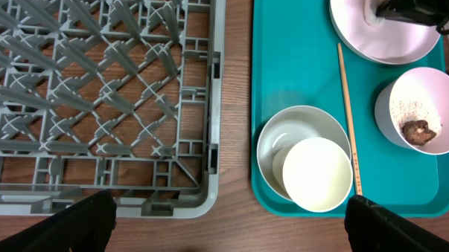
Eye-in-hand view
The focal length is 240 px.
### Euclidean distance, fingertips → the white cup at [317, 173], in centimetres? Reply in plain English.
The separation between the fingertips and the white cup at [317, 173] measures 18.3 centimeters.

### What about the grey bowl at [291, 122], within 40 centimeters of the jaw tips? Answer yes or no.
Yes

